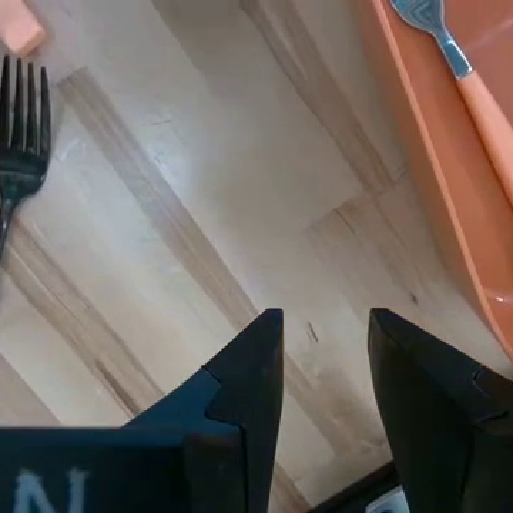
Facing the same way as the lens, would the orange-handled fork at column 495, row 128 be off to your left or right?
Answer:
right
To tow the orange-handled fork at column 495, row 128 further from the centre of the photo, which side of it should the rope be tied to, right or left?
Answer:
right
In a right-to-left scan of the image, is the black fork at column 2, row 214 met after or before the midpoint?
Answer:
after
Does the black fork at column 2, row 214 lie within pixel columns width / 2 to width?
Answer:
no
